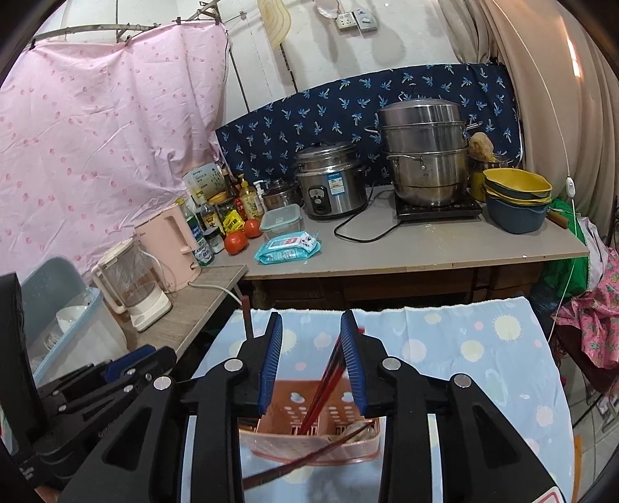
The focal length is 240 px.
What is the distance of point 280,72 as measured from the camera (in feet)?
2.965

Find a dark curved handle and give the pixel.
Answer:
[294, 464]

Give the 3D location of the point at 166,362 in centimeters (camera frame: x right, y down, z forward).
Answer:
(-11.0, 7.8, 14.7)

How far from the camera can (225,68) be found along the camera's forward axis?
0.914 meters

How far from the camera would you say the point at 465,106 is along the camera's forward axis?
68.0 cm

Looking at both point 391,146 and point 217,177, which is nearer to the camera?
point 391,146

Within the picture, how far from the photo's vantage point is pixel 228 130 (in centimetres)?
104.5

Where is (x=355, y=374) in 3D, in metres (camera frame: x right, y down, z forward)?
(0.016, 0.041, 0.079)

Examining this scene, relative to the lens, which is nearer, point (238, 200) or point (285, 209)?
point (285, 209)

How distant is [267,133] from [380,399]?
1.172 m

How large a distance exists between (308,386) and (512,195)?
633 mm

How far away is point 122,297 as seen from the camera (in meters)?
0.522

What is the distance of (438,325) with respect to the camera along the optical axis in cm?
38.6

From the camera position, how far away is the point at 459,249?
1.712 ft

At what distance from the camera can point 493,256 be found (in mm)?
458

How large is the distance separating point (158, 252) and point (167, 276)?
0.082 m

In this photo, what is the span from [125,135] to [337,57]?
0.955m

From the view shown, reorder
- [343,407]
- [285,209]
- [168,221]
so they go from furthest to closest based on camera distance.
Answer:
[285,209] > [168,221] > [343,407]
